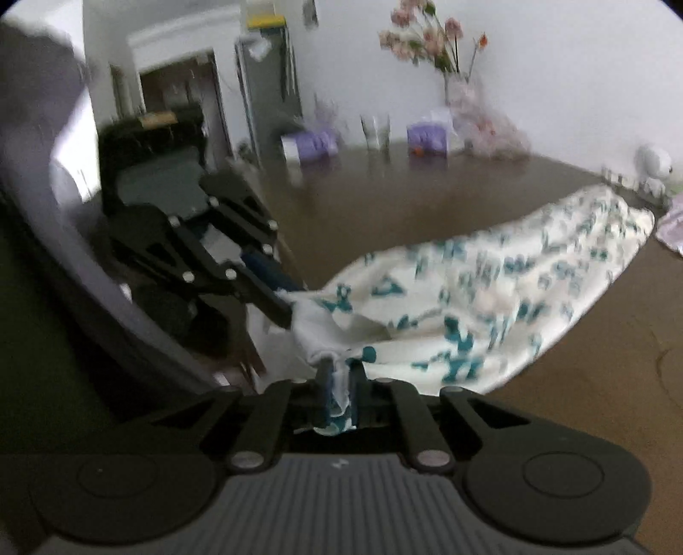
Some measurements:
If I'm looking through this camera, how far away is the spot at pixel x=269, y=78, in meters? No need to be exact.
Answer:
2.21 meters.
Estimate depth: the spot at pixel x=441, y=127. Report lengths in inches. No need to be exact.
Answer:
Its depth is about 28 inches.
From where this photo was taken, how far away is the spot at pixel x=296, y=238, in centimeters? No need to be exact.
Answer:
Estimated at 42 centimeters.
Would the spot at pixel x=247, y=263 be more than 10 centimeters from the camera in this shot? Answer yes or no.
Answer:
yes
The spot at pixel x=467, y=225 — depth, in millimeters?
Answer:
Somewhere near 386 millimeters.
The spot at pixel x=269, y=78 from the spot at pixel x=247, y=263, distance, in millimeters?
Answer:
It comes to 2722 millimeters.
